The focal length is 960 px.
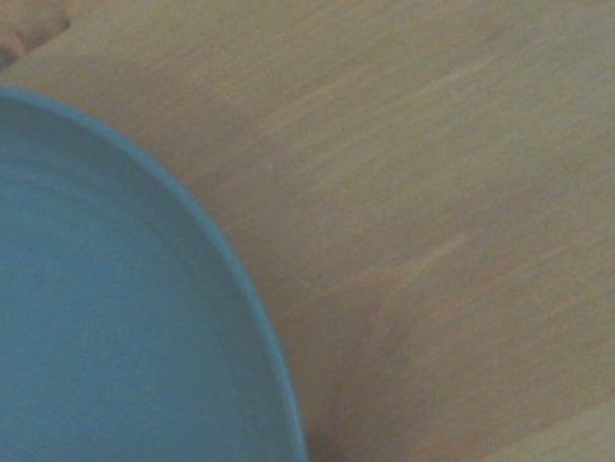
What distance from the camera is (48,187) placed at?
23.7 cm

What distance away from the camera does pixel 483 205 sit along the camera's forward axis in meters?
0.218

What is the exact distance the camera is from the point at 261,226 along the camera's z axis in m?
0.230

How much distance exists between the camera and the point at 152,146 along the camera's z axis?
0.789 ft

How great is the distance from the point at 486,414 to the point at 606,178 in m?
0.057

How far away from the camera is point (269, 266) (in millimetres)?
229

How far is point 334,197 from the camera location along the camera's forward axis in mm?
227

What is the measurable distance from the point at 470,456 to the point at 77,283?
0.100 metres

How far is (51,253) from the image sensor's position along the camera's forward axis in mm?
238

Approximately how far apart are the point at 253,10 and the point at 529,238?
0.285 ft

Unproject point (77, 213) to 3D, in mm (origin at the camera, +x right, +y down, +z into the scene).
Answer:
(-57, -4, 235)

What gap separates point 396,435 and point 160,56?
109mm

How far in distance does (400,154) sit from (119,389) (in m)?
0.086

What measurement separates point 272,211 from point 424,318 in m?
0.043

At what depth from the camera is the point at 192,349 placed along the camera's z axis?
223 millimetres

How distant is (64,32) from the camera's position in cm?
25.1

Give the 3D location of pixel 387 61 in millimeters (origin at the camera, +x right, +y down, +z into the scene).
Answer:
(19, -40, 228)

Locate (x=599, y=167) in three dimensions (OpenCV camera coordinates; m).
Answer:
(0.063, -0.014, 0.213)
